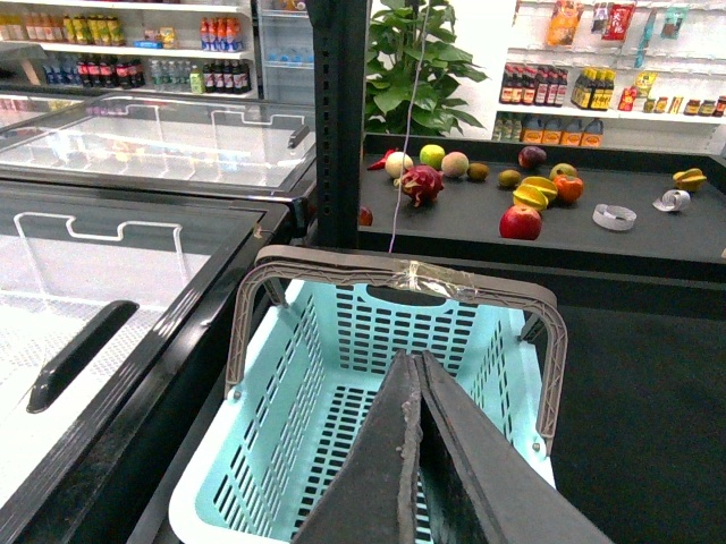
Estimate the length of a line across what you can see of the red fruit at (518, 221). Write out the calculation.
True span ≈ 9.3 cm
Edges: (501, 220), (541, 224)
Apparent span = sqrt((541 - 501)^2 + (224 - 220)^2) = 40 px
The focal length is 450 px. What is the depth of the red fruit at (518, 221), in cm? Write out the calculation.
Distance from the camera = focal length * true span / apparent span = 450 * 9.3 / 40 = 104.6 cm
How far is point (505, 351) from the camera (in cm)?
52.6
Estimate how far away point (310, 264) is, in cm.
39.9
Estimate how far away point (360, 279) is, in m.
0.387
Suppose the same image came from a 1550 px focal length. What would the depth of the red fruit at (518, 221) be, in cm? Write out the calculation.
Distance from the camera = focal length * true span / apparent span = 1550 * 9.3 / 40 = 360.4 cm
